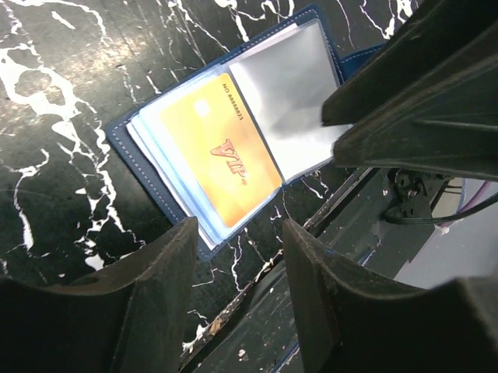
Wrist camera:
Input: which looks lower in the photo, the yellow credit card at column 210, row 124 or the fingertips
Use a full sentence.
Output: The fingertips are lower in the photo.
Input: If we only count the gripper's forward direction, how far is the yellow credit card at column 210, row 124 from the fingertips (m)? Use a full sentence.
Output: In the pointing direction, the distance still to close between the jaws and the yellow credit card at column 210, row 124 is 0.069m.
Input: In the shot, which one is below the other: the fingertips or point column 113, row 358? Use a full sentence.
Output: In the shot, point column 113, row 358 is below the fingertips.
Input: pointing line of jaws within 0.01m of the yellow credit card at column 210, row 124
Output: Nope
